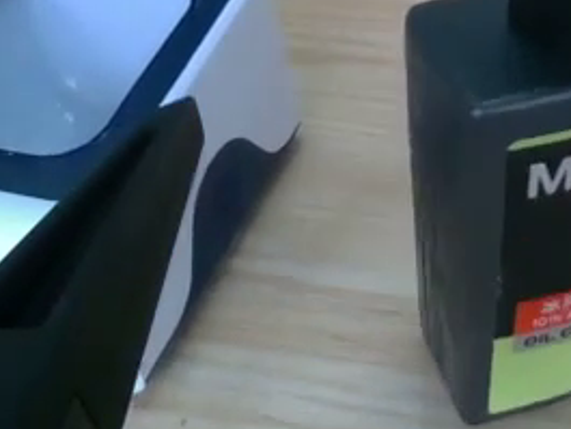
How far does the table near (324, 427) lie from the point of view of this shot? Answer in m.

The camera is 0.178 metres from the table near (324, 427).

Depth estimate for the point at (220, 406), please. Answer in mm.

Around 189 millimetres.

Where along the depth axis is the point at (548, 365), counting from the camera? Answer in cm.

Approximately 15.0 centimetres.

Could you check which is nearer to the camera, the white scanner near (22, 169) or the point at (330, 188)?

The white scanner near (22, 169) is the nearer one.

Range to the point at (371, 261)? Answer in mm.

It's roughly 210 millimetres from the lens.

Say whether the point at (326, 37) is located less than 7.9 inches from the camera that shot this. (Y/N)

N

